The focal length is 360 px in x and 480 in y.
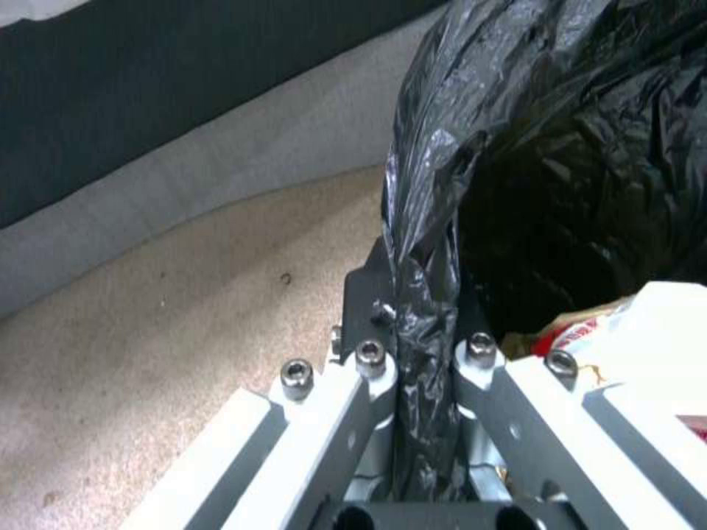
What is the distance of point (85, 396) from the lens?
39.2cm

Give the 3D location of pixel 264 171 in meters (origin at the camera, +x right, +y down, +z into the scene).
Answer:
(-0.121, -0.102, 0.495)

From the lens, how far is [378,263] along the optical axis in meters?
0.121

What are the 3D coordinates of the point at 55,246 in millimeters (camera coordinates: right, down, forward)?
(-365, -22, 435)

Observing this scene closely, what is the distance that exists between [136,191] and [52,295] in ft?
0.530

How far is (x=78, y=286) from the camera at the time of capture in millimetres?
471

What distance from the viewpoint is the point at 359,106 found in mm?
429

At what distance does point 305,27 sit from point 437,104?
0.248 metres

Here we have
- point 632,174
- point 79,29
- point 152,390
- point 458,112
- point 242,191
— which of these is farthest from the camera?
point 242,191

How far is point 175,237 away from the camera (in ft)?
1.636

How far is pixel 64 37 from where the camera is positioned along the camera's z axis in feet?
0.807

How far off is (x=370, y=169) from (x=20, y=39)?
373 mm

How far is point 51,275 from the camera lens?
1.496 ft

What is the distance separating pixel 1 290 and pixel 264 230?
32.1cm

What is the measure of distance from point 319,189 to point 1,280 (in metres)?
0.398

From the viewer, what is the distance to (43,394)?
0.401 meters

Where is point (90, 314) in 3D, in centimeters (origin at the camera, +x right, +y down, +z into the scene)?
(-33.0, 4.2, 44.5)

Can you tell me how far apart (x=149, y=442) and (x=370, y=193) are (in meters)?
0.338

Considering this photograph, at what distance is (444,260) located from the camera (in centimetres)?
10.3

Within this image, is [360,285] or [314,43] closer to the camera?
[360,285]

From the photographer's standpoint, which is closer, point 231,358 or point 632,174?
point 632,174

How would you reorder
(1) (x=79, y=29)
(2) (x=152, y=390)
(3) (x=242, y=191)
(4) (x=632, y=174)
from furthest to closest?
(3) (x=242, y=191) > (2) (x=152, y=390) > (1) (x=79, y=29) > (4) (x=632, y=174)
